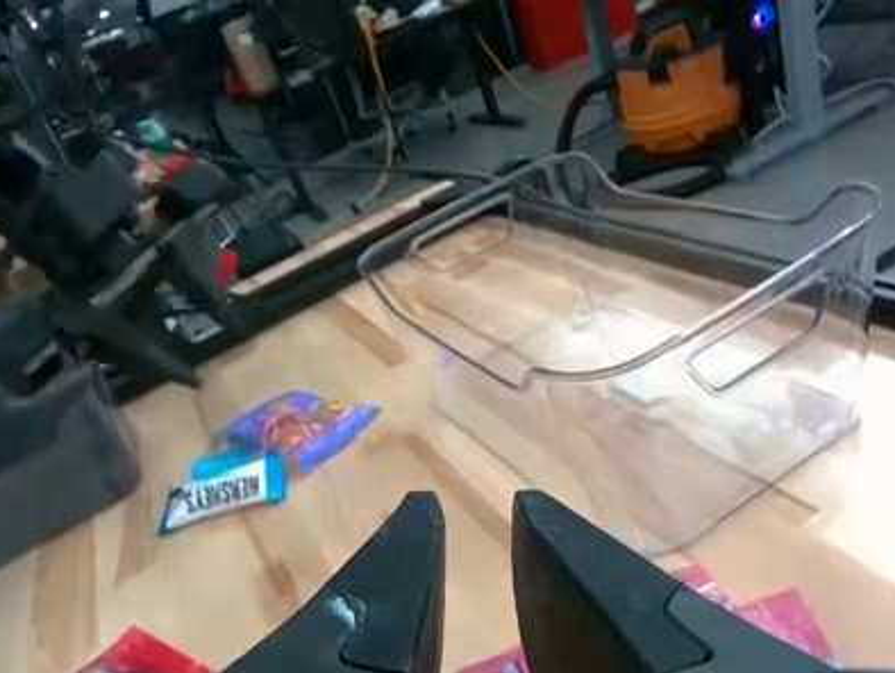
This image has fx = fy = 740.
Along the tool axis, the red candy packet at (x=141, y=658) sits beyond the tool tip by 17.8 cm.
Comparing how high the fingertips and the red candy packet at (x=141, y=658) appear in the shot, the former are higher.
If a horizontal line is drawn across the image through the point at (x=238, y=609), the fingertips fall above it.
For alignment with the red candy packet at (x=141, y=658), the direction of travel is left.
